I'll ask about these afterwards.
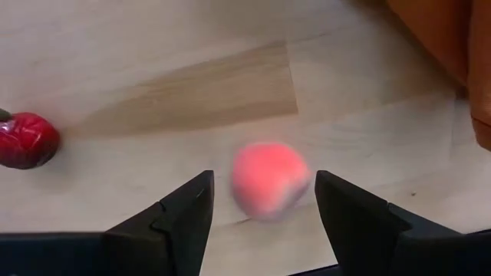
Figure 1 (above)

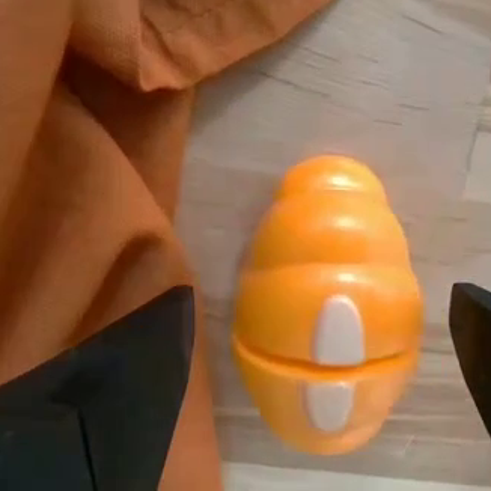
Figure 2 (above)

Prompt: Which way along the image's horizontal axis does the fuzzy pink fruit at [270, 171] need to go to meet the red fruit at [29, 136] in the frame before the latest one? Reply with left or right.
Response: left

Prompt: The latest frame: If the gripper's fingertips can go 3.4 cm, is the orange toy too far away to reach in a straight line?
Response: no

